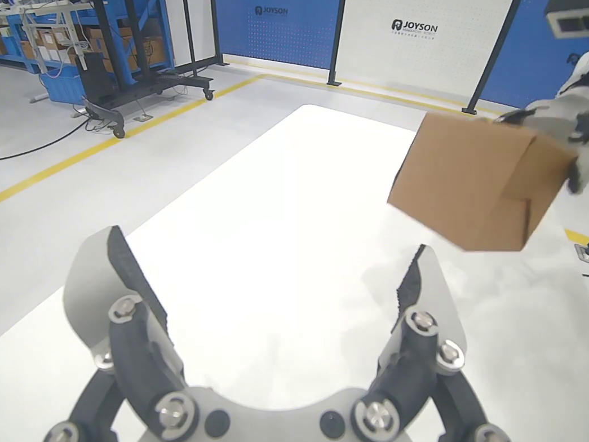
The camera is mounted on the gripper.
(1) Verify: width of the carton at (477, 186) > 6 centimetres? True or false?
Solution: True
